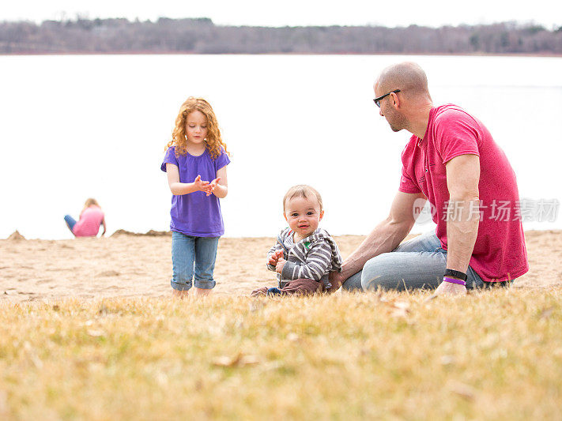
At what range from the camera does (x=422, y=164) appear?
16.6 ft

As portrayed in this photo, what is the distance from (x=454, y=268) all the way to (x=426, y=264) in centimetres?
57

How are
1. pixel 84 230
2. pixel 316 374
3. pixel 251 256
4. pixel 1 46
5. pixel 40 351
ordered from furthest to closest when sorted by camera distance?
pixel 1 46, pixel 84 230, pixel 251 256, pixel 40 351, pixel 316 374

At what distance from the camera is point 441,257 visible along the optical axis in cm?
507

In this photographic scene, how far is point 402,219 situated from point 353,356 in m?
2.80

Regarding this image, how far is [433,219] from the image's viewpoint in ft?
17.0

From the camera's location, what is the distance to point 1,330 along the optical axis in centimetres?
364

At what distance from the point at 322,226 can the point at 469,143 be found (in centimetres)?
882

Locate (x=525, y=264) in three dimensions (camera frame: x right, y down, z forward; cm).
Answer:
(192, 42, 494)

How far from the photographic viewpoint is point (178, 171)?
623cm

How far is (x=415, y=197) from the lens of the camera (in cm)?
546

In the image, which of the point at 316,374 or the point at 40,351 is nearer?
the point at 316,374

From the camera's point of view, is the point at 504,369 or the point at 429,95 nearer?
the point at 504,369

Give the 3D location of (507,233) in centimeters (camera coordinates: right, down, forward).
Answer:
(171, 17, 474)

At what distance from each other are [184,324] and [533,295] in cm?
236

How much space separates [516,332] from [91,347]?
2.17 meters

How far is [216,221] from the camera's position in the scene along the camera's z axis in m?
6.26

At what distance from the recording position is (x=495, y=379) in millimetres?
2599

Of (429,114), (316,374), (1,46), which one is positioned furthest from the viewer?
(1,46)

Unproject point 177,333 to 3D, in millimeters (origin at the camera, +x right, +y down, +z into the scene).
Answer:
(-562, 669, 3389)

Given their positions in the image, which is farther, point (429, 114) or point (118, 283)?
point (118, 283)

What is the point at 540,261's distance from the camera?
920 centimetres

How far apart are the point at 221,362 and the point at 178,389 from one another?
0.32 m
